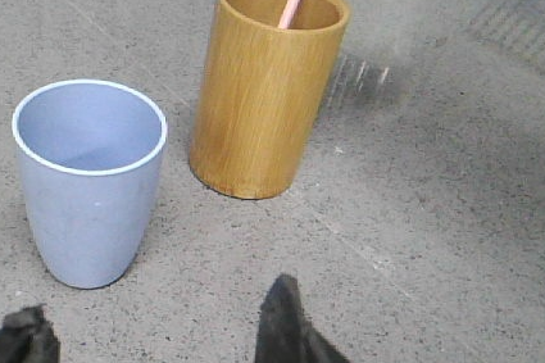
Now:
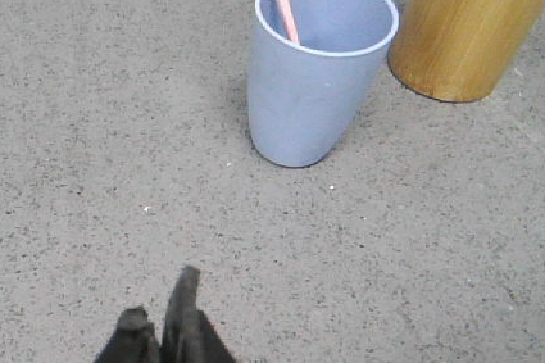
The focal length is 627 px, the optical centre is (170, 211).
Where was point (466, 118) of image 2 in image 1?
[268, 215]
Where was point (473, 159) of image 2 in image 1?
[278, 258]
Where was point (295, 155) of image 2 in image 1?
[88, 277]
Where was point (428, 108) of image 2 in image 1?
[231, 207]
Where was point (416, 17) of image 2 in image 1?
[203, 119]
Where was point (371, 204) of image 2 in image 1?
[177, 321]
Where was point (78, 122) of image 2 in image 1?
out of view
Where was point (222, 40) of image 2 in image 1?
[14, 152]
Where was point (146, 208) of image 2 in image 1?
out of view
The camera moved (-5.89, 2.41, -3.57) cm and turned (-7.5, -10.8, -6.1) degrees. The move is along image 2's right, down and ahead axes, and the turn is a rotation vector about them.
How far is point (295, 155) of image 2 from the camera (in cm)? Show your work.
Match in image 1: (88, 277)
Lens distortion: small
Corrected for the turn = (88, 277) rotated by (7.5, 10.8, 6.1) degrees = (205, 192)
Disparity in x = 205 - 295 = -90 px
Pixels from centre = 205 - 170 = 35 px
Depth = (focal length * move right - pixels from centre * move ahead) / disparity = (627 * (-5.89) - 35 * (-3.57)) / (-90) = (-3693.03 - (-124.95)) / (-90) = -3568.08 / (-90) = 39.6 cm
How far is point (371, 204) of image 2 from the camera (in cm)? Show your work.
Match in image 1: (177, 321)
Lens distortion: small
Corrected for the turn = (177, 321) rotated by (7.5, 10.8, 6.1) degrees = (288, 245)
Disparity in x = 288 - 371 = -83 px
Pixels from centre = 288 - 170 = 118 px
Depth = (focal length * move right - pixels from centre * move ahead) / disparity = (627 * (-5.89) - 118 * (-3.57)) / (-83) = (-3693.03 - (-421.26)) / (-83) = -3271.77 / (-83) = 39.4 cm
